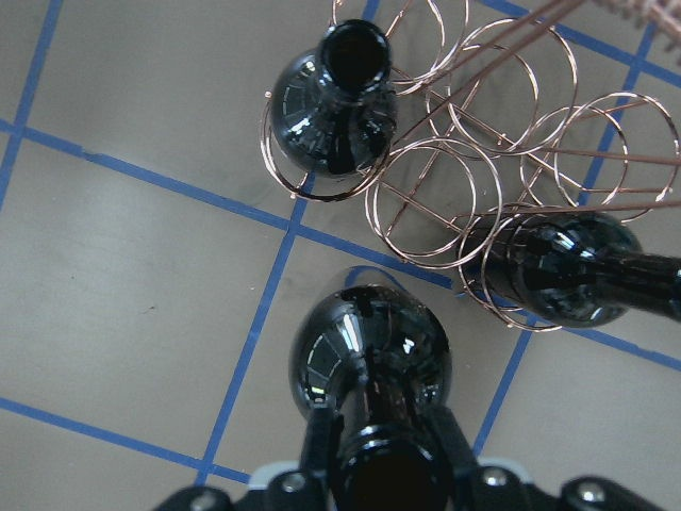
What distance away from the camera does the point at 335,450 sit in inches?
5.09

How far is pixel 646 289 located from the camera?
0.22m

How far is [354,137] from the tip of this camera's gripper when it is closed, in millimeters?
150

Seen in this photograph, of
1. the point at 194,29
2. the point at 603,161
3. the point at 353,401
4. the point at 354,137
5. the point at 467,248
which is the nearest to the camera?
the point at 353,401

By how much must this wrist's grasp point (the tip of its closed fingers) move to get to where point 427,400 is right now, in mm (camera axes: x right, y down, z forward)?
(21, -1, 37)

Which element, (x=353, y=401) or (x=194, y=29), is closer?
(x=353, y=401)

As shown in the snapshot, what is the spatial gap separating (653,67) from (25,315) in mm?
596

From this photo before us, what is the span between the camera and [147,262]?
0.43 metres

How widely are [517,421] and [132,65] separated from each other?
1.538ft

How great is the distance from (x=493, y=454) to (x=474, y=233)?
9.10 inches

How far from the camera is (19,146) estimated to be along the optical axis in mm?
412

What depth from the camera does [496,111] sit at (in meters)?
0.43

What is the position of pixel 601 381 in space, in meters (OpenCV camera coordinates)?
(0.243, 0.123, 0.467)

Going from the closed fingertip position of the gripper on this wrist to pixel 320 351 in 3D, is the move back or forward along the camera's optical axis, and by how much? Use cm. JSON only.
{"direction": "forward", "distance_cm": 4.0}

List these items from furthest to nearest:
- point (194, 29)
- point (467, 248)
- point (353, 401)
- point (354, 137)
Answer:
point (194, 29), point (467, 248), point (354, 137), point (353, 401)

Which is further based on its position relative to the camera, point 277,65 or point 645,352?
point 645,352

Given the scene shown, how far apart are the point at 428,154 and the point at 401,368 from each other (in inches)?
11.13

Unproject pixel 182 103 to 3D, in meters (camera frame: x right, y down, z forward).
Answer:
(-0.139, -0.125, 0.414)

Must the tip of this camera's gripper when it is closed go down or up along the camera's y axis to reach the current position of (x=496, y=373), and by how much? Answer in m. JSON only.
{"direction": "down", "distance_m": 0.053}

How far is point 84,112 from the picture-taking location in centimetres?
41.1

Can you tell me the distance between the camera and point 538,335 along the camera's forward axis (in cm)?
45.7

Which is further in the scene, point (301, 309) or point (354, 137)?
point (301, 309)

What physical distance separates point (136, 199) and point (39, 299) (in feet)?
0.41

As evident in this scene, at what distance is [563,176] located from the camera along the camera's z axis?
43.2 centimetres

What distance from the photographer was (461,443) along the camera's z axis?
12.8cm

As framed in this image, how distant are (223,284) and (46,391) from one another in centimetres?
18.9

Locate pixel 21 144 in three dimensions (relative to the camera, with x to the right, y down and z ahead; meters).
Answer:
(-0.274, -0.091, 0.412)
